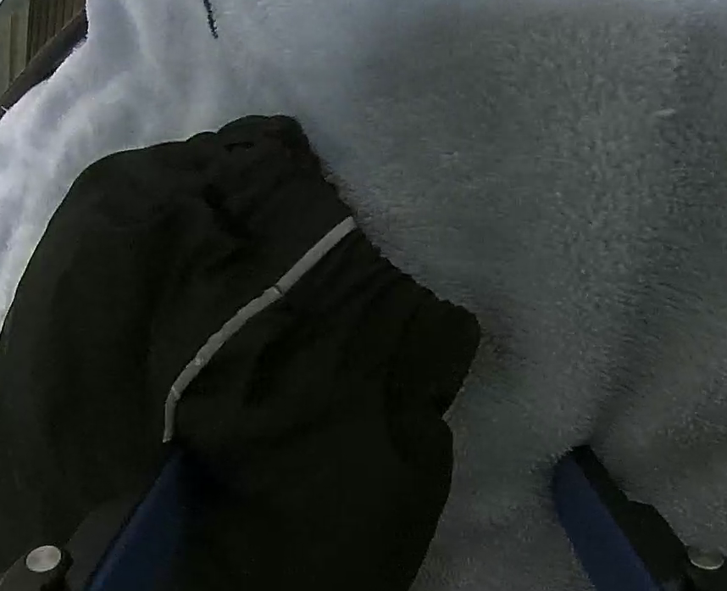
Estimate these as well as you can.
How far into the scene is the spot at [668, 459], counting from the camera (cm)? Just the number. Answer: 8.5
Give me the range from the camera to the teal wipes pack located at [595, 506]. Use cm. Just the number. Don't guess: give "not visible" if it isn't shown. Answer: not visible
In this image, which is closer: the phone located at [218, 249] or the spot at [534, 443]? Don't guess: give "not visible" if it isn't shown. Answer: not visible
Tell me the distance from the viewpoint to the spot at [103, 275]. Use cm. Just the number. Answer: 11.2
